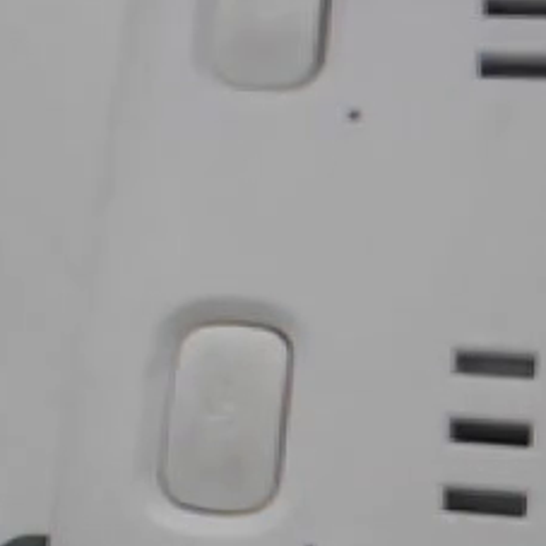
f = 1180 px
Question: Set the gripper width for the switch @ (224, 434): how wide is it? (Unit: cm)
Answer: 1.1

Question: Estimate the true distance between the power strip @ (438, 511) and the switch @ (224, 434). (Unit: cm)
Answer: 2.1

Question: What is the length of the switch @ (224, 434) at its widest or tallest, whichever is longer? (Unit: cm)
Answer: 1.7

